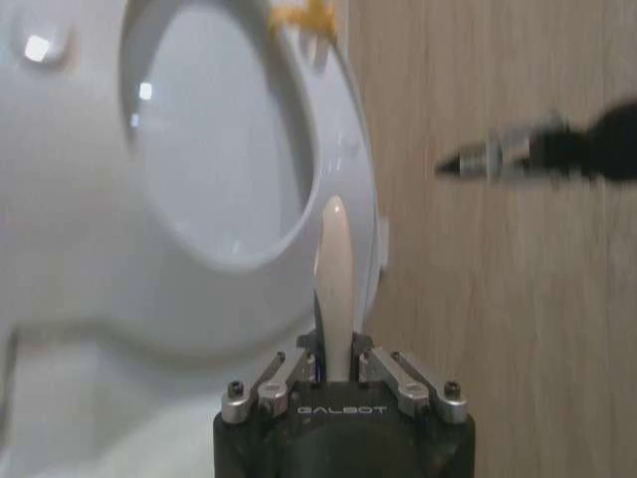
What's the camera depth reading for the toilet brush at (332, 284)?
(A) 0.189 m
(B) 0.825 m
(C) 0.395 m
A
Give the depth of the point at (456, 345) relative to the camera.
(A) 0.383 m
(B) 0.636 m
B
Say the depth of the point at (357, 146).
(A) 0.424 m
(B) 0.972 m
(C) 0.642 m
A
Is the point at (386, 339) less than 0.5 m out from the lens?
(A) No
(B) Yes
A
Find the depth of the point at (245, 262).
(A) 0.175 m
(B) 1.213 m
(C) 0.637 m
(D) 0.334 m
D
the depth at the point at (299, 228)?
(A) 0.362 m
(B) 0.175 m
A
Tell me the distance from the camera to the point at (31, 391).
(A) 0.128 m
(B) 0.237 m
B
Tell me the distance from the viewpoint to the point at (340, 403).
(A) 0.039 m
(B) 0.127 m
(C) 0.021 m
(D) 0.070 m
B
